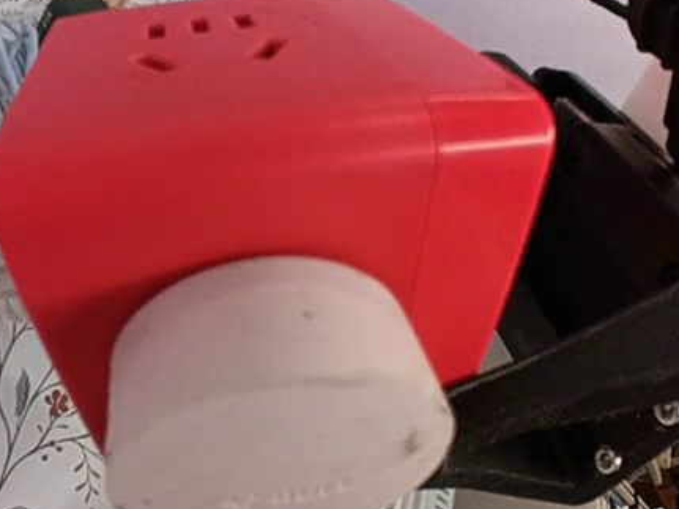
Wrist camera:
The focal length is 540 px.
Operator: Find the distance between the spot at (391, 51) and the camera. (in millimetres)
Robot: ~62 mm
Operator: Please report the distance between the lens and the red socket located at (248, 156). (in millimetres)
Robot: ~47 mm
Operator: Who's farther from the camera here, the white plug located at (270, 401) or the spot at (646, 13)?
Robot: The spot at (646, 13)
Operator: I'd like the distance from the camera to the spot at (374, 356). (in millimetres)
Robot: ~49 mm
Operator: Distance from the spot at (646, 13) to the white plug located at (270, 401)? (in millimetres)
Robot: ~102 mm
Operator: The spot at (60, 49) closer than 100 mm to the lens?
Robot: Yes
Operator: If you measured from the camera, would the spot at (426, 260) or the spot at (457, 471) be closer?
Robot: The spot at (426, 260)
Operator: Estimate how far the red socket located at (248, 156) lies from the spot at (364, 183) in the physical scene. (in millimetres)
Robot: ~11 mm
